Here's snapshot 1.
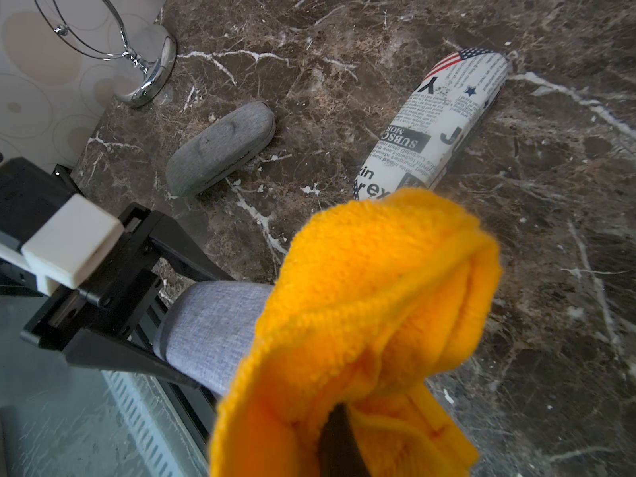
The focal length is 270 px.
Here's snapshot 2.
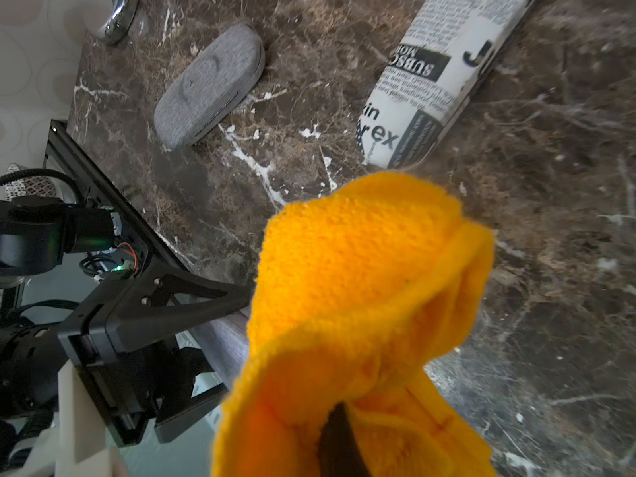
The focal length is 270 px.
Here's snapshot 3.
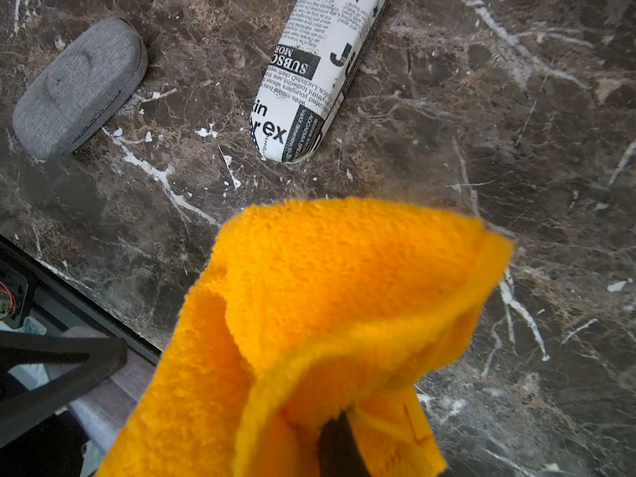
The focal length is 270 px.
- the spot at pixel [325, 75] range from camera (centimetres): 19.1
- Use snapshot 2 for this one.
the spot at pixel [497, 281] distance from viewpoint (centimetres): 20.4
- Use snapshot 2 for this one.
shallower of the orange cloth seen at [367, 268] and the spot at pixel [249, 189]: orange cloth seen at [367, 268]
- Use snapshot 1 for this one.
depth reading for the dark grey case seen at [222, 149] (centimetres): 31.4
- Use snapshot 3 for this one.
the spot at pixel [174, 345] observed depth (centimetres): 8.0
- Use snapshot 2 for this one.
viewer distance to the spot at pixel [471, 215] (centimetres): 20.8
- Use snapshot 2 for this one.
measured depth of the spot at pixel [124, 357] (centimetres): 15.6
